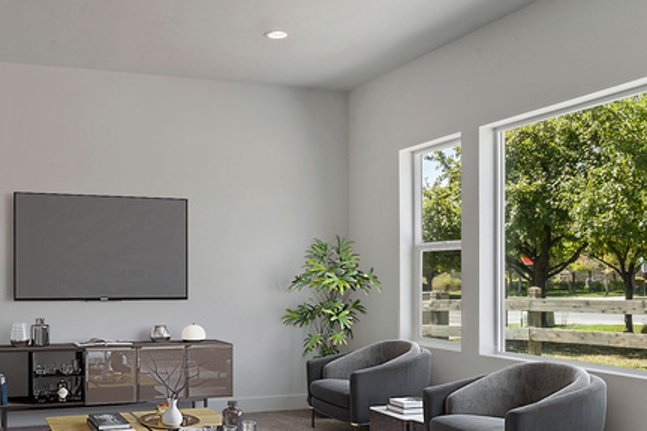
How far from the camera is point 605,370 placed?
4606 millimetres

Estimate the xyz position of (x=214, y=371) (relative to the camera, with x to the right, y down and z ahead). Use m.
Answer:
(-0.90, 1.28, 6.06)

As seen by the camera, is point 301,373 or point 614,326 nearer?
point 614,326

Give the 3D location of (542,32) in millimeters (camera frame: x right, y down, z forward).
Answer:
(1302, -1101, 5031)

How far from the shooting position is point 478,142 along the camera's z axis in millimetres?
5530

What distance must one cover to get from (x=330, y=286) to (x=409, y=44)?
6.67 ft

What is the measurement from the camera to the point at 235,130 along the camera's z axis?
6725mm

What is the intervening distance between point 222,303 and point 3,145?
2236 millimetres

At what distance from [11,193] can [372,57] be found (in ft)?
9.98

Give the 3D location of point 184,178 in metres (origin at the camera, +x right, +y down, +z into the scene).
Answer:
(-1.21, -0.31, 6.47)

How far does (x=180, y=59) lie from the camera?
598 cm

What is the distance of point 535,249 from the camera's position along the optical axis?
17.2ft

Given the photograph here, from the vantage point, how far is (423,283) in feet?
20.7

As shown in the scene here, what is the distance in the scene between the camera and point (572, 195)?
5019mm

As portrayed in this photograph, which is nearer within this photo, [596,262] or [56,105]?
[596,262]

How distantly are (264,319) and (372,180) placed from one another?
60.8 inches

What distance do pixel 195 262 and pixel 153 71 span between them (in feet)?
5.37

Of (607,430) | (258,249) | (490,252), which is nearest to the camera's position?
(607,430)

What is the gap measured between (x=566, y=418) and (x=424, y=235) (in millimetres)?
2555

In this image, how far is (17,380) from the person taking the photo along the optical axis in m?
5.60

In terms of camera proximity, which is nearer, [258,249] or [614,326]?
[614,326]

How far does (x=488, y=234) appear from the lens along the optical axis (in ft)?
18.1

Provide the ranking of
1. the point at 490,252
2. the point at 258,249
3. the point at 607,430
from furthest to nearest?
the point at 258,249 > the point at 490,252 > the point at 607,430
